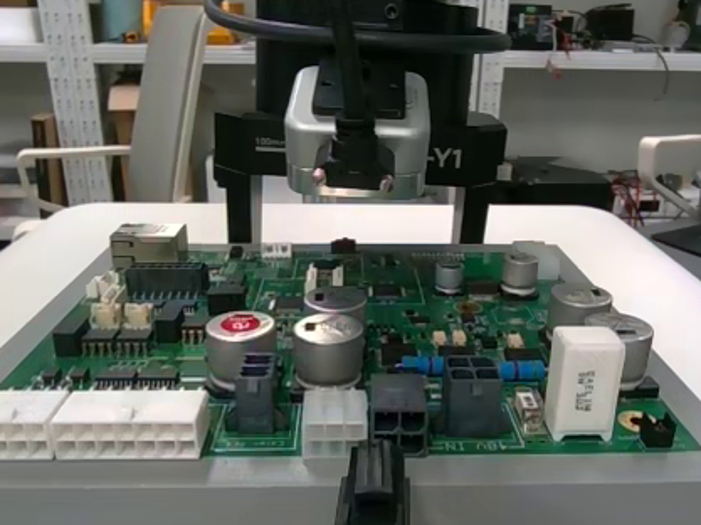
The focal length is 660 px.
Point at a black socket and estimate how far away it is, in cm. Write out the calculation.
Pixel: (399, 414)
Edge pixels: (370, 413), (427, 413)
Span in the image = 427 − 370 = 57 px
True span ≈ 1.3 cm
Distance from the camera = focal length × true span / span in the image = 660 × 1.3 / 57 = 15.1 cm
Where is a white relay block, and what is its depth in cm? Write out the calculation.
Pixel: (584, 381)
Edge pixels: (578, 437), (590, 327)
Span in the image = √((590 − 578)² + (437 − 327)²) = 111 px
True span ≈ 2.5 cm
Distance from the camera = focal length × true span / span in the image = 660 × 2.5 / 111 = 14.9 cm
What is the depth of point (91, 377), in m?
0.179
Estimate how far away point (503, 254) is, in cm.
25.7
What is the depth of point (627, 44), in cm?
241.8
